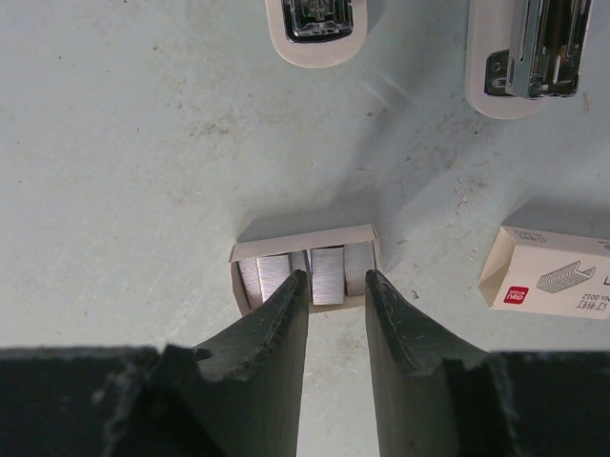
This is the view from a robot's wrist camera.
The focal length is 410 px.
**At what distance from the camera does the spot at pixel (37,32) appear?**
0.130 metres.

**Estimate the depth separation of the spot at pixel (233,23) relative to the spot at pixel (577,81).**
0.022 metres.

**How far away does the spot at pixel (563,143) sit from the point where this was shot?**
0.147 metres.

